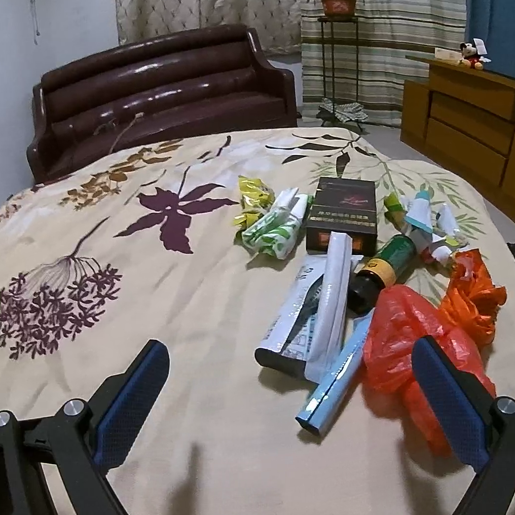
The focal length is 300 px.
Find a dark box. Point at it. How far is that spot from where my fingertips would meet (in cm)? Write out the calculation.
Where the fingertips would meet: at (289, 338), depth ≈ 13.1 cm
Dark box: at (344, 204), depth ≈ 25.0 cm
Ahead = object depth - fingertip depth = 25.0 - 13.1 = 11.9 cm
Right of the fingertips ≈ 4.6 cm
Down from the fingertips ≈ -8.1 cm
Total distance = √(ahead² + right² + down²) = √(11.9² + 4.6² + (-8.1)²) = 15.1 cm
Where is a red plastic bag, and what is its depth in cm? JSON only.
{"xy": [404, 315], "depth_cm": 13.9}
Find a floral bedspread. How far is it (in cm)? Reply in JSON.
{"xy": [116, 255], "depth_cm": 24.6}
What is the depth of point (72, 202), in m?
0.347
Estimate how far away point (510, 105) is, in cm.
99.7
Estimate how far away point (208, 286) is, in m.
0.215
